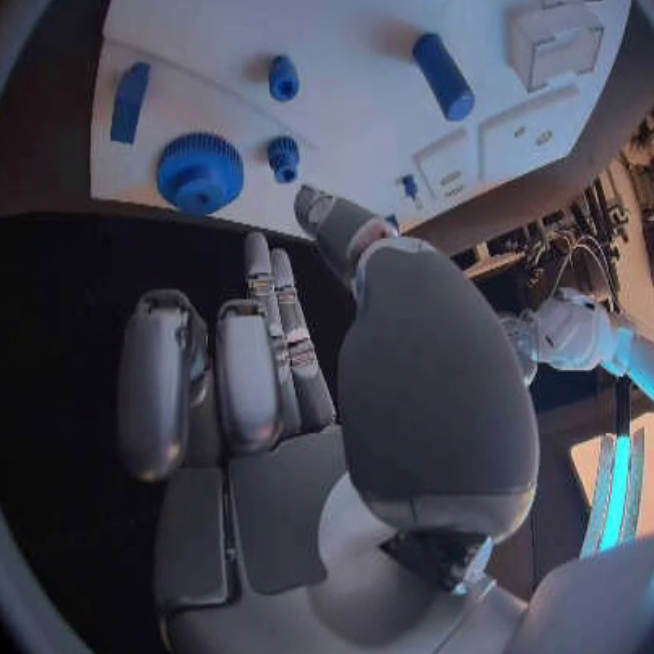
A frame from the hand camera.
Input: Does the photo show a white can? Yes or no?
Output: No.
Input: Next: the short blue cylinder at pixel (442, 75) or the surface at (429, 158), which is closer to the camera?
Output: The short blue cylinder at pixel (442, 75).
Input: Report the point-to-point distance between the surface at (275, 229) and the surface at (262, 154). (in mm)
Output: 111 mm.
